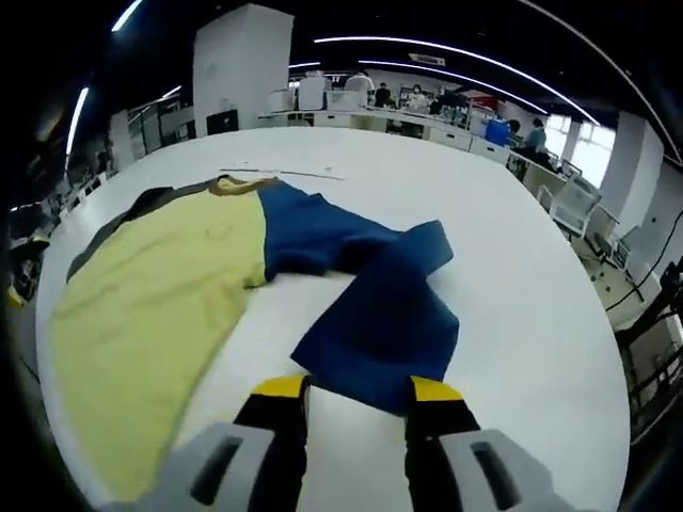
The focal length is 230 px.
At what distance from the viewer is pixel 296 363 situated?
0.414 ft

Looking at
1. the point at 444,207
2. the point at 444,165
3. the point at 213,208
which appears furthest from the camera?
the point at 444,165

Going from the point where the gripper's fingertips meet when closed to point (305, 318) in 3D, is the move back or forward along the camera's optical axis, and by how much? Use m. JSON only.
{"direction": "forward", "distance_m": 0.024}

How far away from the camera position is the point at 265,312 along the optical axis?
15.2 centimetres

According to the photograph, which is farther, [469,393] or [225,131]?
[225,131]

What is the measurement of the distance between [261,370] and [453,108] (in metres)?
5.937

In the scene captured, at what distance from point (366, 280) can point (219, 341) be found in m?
0.107

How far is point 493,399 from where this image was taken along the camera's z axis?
0.354 feet

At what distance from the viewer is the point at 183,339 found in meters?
0.121

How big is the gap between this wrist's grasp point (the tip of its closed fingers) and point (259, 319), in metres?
0.083

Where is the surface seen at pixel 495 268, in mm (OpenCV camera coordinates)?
(151, -5, 206)

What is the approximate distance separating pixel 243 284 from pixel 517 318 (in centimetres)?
23.2

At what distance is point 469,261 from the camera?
0.687 feet

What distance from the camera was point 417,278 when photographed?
112 mm

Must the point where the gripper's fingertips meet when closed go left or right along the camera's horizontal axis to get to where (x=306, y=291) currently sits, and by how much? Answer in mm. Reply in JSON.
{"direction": "left", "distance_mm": 47}

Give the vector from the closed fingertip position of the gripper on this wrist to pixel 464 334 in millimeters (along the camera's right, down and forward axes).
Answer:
(70, -10, 19)

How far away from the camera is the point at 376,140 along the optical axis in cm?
63.6

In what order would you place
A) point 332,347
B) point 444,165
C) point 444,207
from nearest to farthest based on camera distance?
point 332,347
point 444,207
point 444,165

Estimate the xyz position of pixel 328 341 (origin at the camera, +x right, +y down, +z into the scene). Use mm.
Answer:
(-14, 39, 123)

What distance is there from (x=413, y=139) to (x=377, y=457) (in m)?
0.920

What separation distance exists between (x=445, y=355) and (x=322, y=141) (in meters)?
0.649

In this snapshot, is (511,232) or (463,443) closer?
(463,443)

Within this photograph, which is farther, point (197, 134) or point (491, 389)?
point (197, 134)

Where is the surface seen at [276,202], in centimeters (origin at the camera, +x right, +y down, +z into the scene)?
(-9.8, -9.1, 26.5)

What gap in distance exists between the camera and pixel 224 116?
68.62 inches

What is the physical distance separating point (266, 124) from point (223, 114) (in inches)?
22.33

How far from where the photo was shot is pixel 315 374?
119mm
